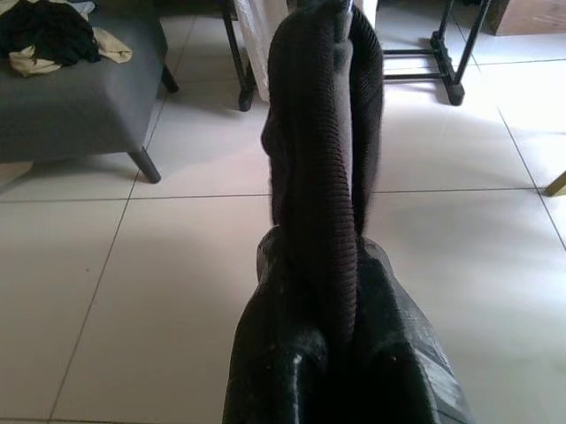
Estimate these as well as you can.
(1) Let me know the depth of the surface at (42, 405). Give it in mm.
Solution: It's roughly 774 mm from the lens.
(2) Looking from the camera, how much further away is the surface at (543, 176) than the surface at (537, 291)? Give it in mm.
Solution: It's 148 mm farther away.
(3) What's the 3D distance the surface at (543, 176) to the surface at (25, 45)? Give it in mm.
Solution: About 1357 mm apart.
